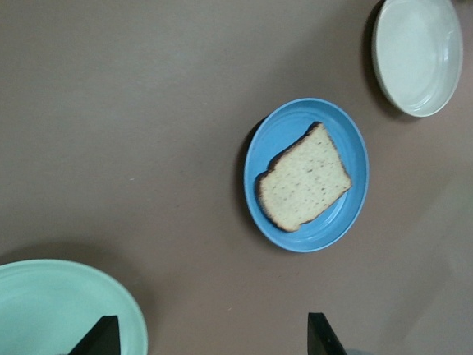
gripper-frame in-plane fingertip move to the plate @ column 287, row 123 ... 7.6 centimetres right and 13.9 centimetres up
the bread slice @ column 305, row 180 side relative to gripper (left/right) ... right
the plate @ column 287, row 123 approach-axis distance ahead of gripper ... 26.0 centimetres
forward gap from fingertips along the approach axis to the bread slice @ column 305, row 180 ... 26.0 centimetres
